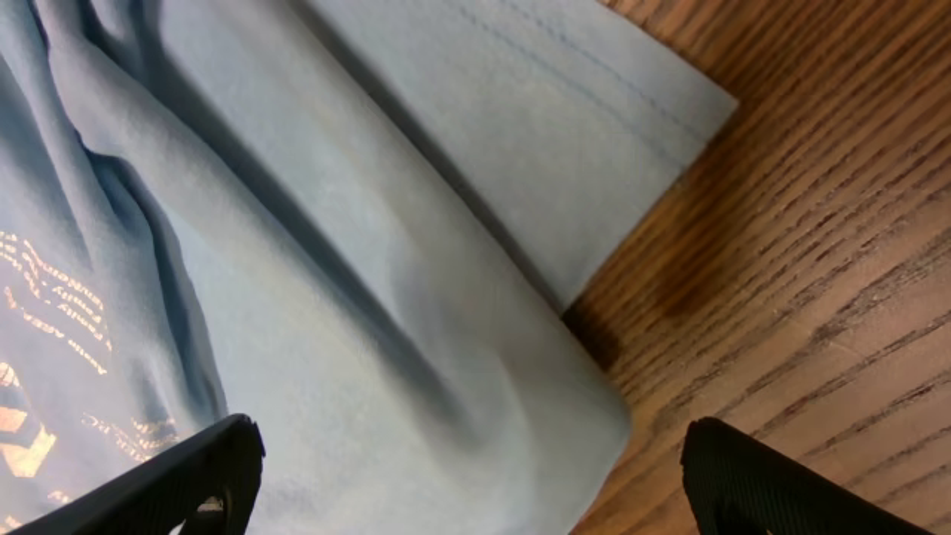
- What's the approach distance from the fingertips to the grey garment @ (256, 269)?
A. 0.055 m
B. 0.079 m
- A
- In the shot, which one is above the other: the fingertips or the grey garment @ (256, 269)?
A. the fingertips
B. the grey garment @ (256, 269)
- B
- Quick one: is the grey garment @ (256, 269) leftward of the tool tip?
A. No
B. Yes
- B
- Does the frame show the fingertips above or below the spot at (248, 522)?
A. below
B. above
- B
